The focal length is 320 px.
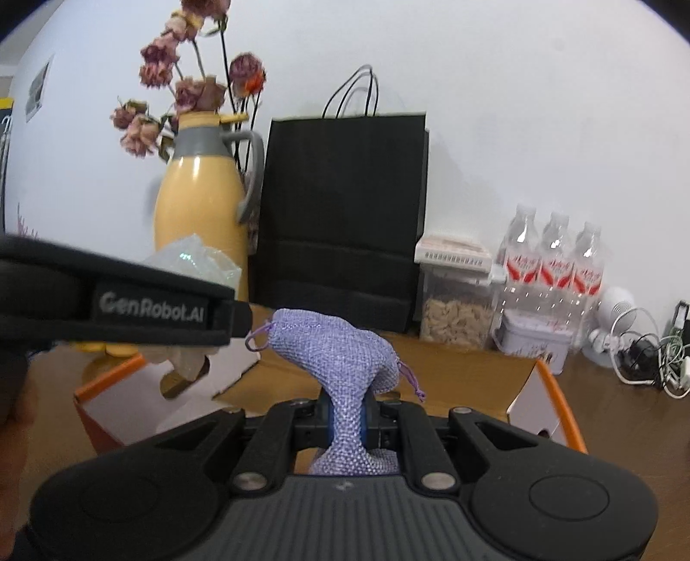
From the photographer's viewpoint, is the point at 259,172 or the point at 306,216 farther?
the point at 306,216

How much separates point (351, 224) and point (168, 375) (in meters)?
0.315

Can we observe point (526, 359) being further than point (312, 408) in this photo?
Yes

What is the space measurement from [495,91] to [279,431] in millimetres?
585

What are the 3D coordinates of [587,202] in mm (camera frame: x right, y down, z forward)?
(414, -186, 410)

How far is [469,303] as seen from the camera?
0.408 meters

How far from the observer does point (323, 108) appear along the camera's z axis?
504 mm

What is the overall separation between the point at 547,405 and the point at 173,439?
0.263 metres

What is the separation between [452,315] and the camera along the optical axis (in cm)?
41.7

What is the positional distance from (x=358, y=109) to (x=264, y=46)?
0.279 meters

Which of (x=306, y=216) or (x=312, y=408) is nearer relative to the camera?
(x=312, y=408)

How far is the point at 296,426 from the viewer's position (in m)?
0.091

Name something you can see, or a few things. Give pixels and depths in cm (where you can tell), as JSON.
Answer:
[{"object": "tin", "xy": [535, 340], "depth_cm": 38.2}, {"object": "lidded food jar", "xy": [456, 302], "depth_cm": 41.4}, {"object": "purple cloth pouch", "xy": [332, 345]}]

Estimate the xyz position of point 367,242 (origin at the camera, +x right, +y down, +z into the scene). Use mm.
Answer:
(30, -96, 445)

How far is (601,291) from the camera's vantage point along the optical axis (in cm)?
42.4

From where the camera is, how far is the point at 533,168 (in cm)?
42.8

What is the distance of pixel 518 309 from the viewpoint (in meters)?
0.452

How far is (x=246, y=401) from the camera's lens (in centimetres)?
30.1
